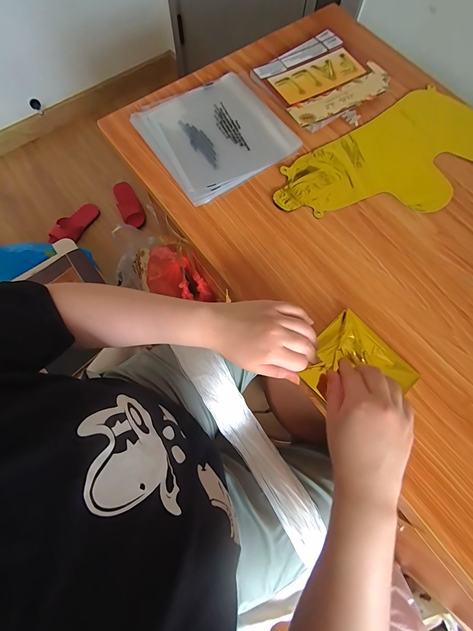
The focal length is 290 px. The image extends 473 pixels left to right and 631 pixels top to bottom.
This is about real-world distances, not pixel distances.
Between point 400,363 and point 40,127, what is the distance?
5.985ft

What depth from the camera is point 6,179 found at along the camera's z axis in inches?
53.27

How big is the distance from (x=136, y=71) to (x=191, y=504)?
1.920 metres

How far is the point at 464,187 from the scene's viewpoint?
1.503 ft

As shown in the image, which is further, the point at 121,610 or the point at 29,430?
the point at 29,430

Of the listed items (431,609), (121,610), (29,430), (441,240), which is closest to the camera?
(121,610)

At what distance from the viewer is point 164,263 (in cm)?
71.0

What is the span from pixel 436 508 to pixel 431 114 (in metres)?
0.611

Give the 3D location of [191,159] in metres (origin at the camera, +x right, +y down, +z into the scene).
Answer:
(-0.075, -0.258, 0.481)

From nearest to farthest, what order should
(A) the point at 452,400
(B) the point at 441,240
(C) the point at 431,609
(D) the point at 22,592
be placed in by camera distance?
(D) the point at 22,592
(A) the point at 452,400
(B) the point at 441,240
(C) the point at 431,609

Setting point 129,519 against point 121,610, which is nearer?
point 121,610

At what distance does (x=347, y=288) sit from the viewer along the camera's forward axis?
16.27 inches

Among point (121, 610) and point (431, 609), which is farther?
point (431, 609)

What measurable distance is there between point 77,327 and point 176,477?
0.693 feet

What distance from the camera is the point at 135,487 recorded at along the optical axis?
25.0 cm

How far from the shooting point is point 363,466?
10.72 inches

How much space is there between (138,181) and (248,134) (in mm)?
1037

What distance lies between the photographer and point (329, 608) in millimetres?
288

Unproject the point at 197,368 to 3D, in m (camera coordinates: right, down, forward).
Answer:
(-0.076, 0.102, 0.559)

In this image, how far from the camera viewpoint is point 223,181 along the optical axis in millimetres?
456

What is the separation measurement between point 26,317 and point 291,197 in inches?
15.29

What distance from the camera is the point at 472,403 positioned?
358 mm

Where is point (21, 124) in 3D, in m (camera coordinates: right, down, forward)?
(-1.003, -0.892, 1.357)
